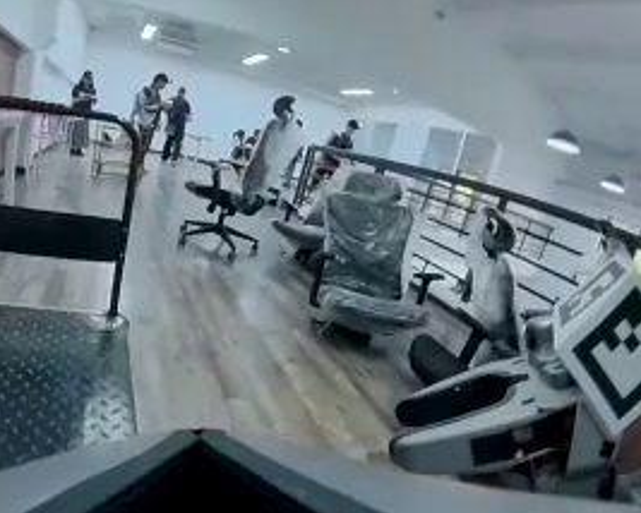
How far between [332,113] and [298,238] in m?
2.967

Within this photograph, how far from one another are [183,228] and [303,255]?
3.159 feet

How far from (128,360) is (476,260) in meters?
1.550

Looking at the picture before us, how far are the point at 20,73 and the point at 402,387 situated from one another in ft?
13.984

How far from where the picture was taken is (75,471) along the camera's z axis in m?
0.064

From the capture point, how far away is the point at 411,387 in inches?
67.06

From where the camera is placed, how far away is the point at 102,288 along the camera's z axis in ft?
4.943

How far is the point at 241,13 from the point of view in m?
3.592

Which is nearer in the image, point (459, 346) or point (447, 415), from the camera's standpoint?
point (447, 415)

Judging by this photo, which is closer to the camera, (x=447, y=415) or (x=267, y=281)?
(x=447, y=415)

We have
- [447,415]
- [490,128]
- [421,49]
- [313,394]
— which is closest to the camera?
[447,415]

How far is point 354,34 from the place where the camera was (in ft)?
13.985

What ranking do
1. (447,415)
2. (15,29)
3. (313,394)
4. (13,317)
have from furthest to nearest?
(15,29)
(313,394)
(13,317)
(447,415)

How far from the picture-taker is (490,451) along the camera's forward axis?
216 millimetres

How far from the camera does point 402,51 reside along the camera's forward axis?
14.902ft

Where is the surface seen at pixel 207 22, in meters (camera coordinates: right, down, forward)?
(-1.068, -2.601, 3.468)

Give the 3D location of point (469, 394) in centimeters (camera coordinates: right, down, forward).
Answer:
(12.6, 11.0, 30.0)

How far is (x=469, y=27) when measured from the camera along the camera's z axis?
468.8 centimetres

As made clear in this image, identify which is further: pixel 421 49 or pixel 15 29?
pixel 421 49

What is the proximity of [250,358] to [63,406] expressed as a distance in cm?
86.0

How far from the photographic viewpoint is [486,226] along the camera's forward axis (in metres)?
1.725

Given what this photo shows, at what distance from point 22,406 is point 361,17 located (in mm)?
5040

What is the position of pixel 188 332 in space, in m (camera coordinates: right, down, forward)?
(-0.548, 0.330, 1.462)
